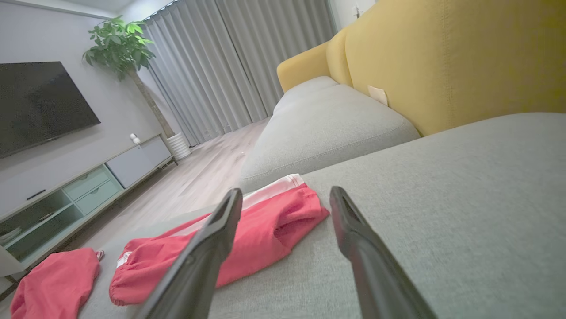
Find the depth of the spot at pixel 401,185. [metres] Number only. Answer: 0.285
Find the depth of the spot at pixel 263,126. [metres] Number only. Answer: 3.223
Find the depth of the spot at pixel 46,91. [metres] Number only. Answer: 1.968
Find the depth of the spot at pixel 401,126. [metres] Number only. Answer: 0.582
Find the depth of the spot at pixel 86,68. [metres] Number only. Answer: 2.505
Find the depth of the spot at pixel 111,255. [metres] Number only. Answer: 0.455
